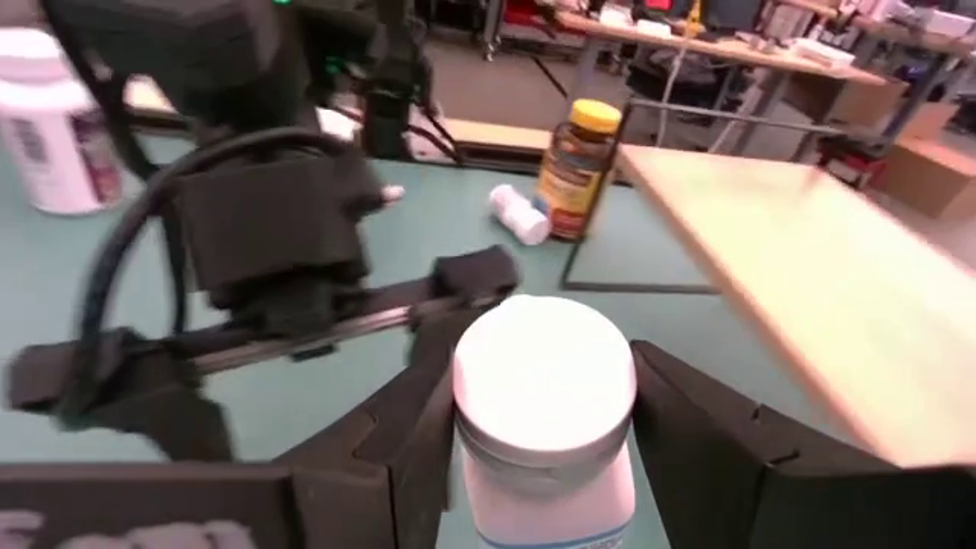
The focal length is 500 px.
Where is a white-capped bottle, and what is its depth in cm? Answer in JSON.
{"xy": [545, 400], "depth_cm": 9.1}
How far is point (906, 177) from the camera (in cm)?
325.2
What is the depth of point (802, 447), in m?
0.061
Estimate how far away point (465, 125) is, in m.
0.714
